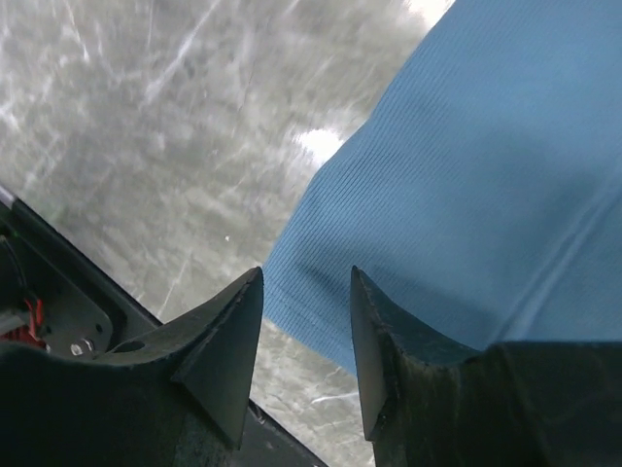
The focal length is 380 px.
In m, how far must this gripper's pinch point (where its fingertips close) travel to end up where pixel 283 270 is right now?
0.034

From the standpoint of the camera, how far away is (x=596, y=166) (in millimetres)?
123

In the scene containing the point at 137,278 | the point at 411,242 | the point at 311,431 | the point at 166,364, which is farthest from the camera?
the point at 137,278

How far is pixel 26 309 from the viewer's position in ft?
0.870

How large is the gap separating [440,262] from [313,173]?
6.5cm

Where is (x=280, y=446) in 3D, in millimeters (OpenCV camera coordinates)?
(-22, 124, 219)

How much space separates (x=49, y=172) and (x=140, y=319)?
111 mm

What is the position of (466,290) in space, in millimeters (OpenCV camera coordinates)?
(59, 23, 150)

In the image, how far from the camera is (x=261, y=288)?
0.144 meters

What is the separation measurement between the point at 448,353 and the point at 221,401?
5.3 cm

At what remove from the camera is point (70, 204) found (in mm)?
242

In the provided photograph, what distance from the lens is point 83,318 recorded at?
249 millimetres

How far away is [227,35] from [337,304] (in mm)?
129

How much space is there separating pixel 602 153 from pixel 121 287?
25.6cm

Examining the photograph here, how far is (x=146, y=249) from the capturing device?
0.224 meters

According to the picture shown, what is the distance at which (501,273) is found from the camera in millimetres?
143

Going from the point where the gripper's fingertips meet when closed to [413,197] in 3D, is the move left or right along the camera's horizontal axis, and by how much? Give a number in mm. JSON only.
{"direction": "right", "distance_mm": 42}

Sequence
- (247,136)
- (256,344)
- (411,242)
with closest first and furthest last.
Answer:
(256,344), (411,242), (247,136)

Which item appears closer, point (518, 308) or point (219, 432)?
point (219, 432)

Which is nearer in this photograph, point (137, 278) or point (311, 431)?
point (311, 431)

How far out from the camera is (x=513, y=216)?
0.137m

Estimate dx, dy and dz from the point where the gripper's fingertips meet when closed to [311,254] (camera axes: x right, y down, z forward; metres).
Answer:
(0.002, -0.008, 0.024)

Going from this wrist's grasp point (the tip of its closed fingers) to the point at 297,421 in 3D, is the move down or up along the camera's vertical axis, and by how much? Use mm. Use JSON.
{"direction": "down", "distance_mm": 87}

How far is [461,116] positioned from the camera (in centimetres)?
13.5

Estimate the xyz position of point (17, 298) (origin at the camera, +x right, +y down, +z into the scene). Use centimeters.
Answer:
(-20.3, 4.5, 25.4)

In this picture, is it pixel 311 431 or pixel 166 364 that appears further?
pixel 311 431
